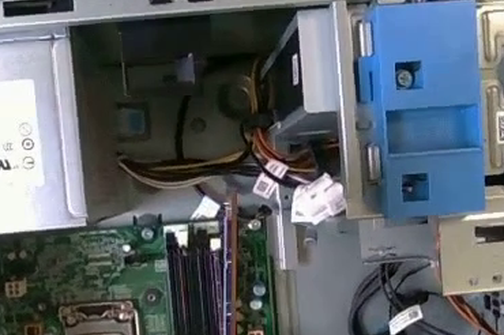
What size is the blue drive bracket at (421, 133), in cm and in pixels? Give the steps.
True span ≈ 8.1 cm
Opposite edges: (415, 4), (426, 216)
Apparent span = √((426 - 415)² + (216 - 4)²) = 212 px
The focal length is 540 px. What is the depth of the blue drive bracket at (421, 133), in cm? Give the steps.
Distance from the camera = focal length · true span / apparent span = 540 · 8.1 / 212 = 20.6 cm
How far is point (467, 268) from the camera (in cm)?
21.9
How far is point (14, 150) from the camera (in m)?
0.218
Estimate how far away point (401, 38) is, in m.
0.204
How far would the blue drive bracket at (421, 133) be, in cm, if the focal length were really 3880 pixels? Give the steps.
Distance from the camera = focal length · true span / apparent span = 3880 · 8.1 / 212 = 148.2 cm
